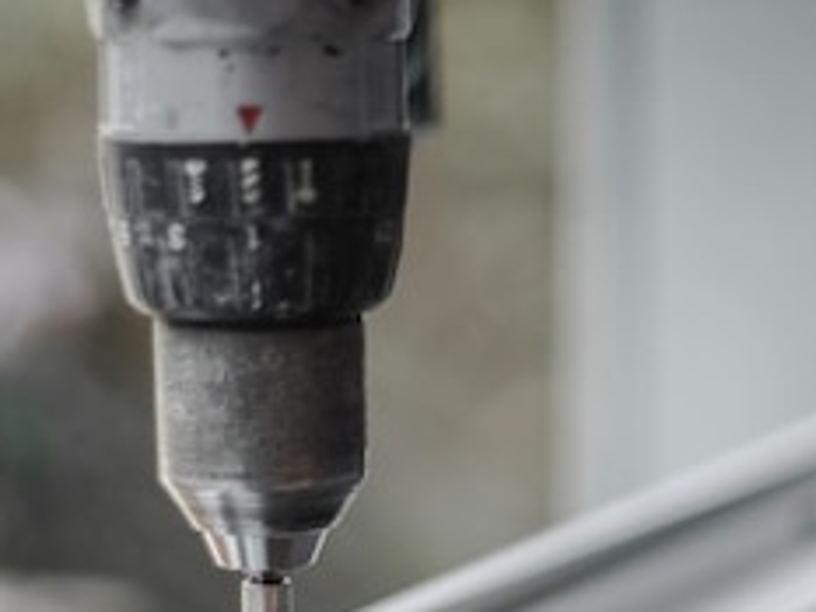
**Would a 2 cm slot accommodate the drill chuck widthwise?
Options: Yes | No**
No

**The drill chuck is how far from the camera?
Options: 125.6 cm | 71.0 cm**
71.0 cm

